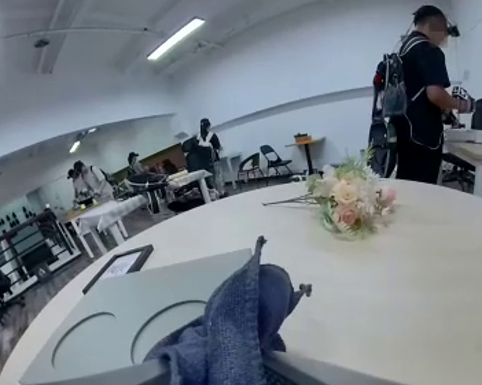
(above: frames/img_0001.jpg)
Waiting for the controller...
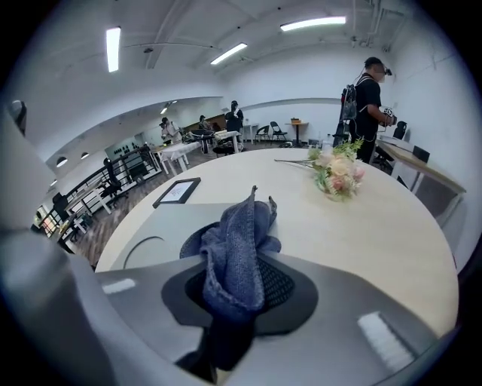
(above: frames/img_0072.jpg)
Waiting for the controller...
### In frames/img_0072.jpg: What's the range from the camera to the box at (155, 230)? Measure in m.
roughly 0.17 m

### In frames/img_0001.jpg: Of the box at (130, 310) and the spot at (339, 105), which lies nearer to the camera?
the box at (130, 310)

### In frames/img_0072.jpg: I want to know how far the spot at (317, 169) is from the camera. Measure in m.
roughly 0.30 m

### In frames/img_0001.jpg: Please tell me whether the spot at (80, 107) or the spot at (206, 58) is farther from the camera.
the spot at (206, 58)

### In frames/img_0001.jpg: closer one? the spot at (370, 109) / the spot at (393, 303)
the spot at (393, 303)

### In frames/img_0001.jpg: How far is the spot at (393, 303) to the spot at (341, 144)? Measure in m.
roughly 4.15 m

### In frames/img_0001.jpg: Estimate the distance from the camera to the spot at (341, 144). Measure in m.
roughly 3.79 m

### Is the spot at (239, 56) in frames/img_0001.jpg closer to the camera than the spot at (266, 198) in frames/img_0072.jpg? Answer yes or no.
no

